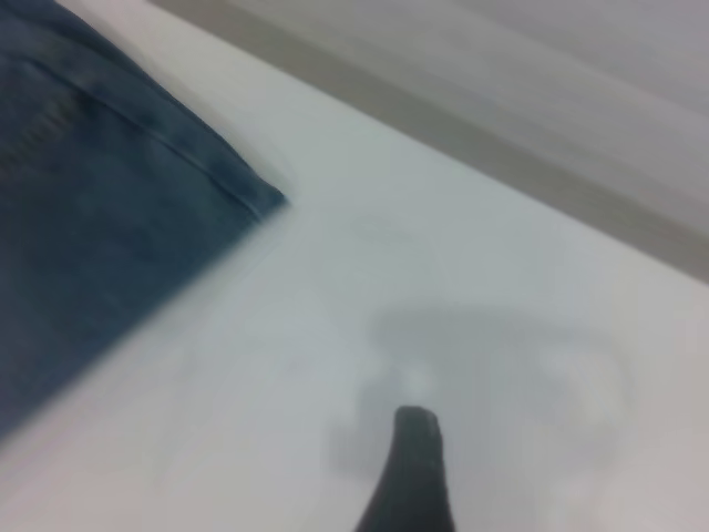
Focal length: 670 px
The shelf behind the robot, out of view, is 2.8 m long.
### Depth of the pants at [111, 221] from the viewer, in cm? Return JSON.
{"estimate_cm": 41.0}

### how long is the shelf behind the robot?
The shelf is 2.8 m long.

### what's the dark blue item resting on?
a white, flat surface

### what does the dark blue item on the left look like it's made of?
It looks like denim or a similar woven fabric.

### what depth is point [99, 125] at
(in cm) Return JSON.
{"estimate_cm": 42.3}

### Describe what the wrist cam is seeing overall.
A dark blue piece of cloth with stitched seams lies at the left on a smooth white surface, which is mostly empty otherwise. A dark gripper tip pokes in at the bottom, with a soft grey shadow or reflection near it. A greyish band and a paler area run along the upper right.

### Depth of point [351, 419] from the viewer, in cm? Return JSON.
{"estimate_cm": 40.8}

